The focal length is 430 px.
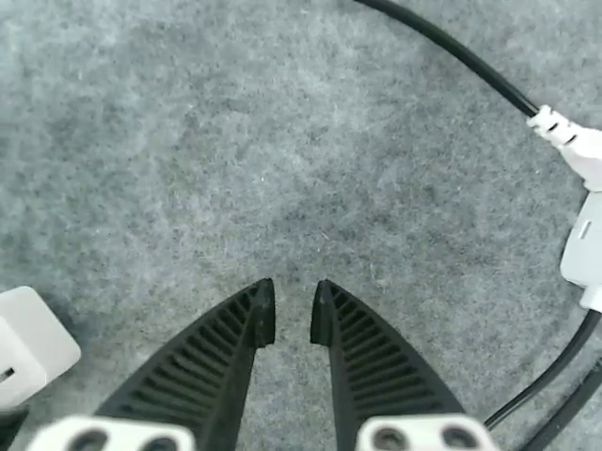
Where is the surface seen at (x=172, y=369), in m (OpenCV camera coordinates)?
(-0.027, 0.032, 0.093)

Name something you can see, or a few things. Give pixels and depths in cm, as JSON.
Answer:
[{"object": "glossy white adapter", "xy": [584, 243], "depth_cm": 15.4}]

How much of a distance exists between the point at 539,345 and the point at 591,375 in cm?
2.2

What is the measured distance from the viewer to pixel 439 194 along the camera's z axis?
0.16 m

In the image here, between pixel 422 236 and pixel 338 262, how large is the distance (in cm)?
3.3

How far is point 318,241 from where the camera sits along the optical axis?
0.502ft

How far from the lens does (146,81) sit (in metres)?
0.14

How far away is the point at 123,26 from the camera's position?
14.4 cm

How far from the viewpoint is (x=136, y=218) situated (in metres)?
0.15

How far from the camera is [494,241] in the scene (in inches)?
6.30

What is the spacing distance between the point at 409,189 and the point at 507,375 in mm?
80

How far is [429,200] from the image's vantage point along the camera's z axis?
0.16m

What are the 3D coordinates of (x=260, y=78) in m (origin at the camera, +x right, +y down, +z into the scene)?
(-0.013, -0.050, 0.150)

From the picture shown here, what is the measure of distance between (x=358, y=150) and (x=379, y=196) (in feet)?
0.06

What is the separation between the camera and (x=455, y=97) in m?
0.16
